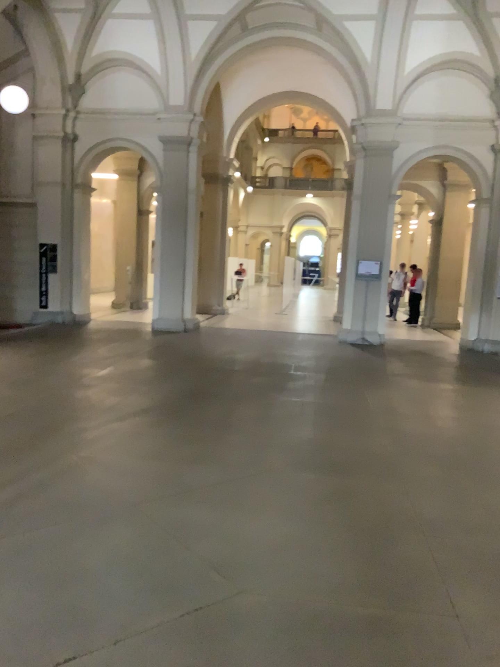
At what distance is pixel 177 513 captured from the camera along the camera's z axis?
351 centimetres

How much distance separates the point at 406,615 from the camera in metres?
2.61

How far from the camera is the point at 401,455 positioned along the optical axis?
4793 mm

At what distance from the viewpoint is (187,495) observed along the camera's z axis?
12.4 feet

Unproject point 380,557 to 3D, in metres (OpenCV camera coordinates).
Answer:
(0.73, 1.28, 3.10)

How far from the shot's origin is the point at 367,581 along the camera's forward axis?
287cm

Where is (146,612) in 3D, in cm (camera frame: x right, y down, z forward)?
(-47, 129, 253)

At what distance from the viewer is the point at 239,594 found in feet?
8.85

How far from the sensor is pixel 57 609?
98.9 inches

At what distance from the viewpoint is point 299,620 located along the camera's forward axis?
2531mm

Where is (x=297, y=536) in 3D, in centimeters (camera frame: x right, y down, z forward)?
(28, 124, 330)

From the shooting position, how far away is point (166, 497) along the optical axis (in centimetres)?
373

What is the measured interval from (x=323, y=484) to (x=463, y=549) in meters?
1.12

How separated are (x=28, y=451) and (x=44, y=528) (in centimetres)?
133
